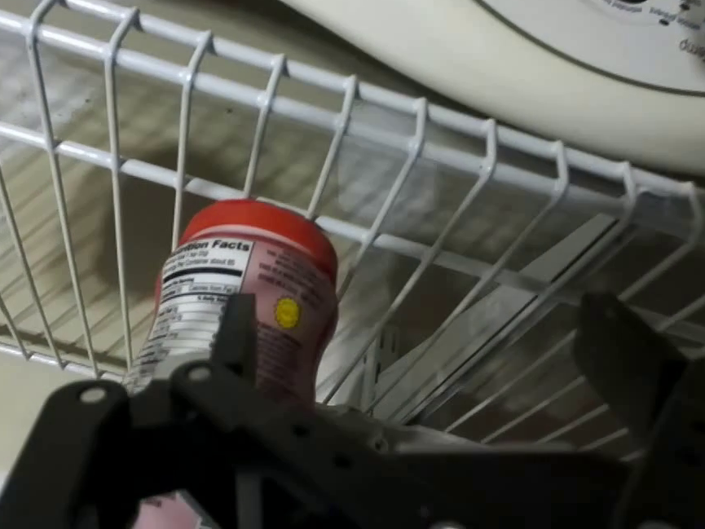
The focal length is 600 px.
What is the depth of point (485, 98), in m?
0.356
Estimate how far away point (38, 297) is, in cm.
34.3
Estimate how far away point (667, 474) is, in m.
0.079
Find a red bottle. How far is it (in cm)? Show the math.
Location: (249, 268)
Opposite edges: (157, 285), (330, 335)
Span in the image = √((330 - 157)² + (335 - 285)²) = 180 px
True span ≈ 6.5 cm
Distance from the camera = focal length × true span / span in the image = 600 × 6.5 / 180 = 21.7 cm
